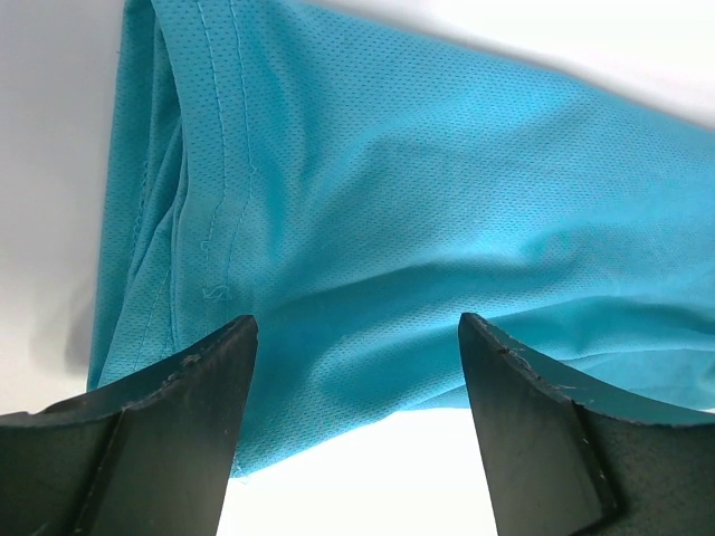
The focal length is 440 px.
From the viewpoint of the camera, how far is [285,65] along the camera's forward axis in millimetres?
125

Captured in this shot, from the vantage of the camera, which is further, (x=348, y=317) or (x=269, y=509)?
(x=269, y=509)

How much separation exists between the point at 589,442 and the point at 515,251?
0.14 metres

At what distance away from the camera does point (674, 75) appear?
179mm

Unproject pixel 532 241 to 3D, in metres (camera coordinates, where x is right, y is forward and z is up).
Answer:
(0.075, 0.191, 0.013)

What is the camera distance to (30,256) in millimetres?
130

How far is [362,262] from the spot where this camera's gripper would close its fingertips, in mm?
25

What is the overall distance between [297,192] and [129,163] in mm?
51

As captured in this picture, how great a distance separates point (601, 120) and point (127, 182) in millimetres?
174

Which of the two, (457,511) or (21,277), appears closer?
(21,277)

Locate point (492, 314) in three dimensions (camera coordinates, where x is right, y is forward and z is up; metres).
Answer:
(0.062, 0.206, -0.020)

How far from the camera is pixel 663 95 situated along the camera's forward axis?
18.3 cm

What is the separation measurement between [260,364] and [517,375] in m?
0.11

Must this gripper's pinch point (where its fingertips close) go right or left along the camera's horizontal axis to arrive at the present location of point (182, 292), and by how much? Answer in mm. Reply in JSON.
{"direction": "left", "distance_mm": 58}

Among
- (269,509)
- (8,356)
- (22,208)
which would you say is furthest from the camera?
(269,509)

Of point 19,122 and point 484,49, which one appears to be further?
point 484,49

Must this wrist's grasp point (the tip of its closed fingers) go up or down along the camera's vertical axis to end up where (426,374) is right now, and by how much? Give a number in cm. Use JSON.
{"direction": "down", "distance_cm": 3.0}

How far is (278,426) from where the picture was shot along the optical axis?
16.9cm

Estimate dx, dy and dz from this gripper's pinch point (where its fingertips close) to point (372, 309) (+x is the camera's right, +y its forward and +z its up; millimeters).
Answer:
(6, 27, 2)

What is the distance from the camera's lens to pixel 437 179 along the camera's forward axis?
0.513 ft

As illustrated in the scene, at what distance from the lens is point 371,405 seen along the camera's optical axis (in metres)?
0.19

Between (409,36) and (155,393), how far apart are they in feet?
0.39

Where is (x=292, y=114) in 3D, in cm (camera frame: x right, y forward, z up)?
(-2.1, 13.2, 4.8)

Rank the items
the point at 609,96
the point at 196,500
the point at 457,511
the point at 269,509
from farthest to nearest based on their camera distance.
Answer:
the point at 457,511 > the point at 269,509 > the point at 609,96 > the point at 196,500

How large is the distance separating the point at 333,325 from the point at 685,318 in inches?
9.33

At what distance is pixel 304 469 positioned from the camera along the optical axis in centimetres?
23.8

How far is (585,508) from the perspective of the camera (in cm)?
7.0
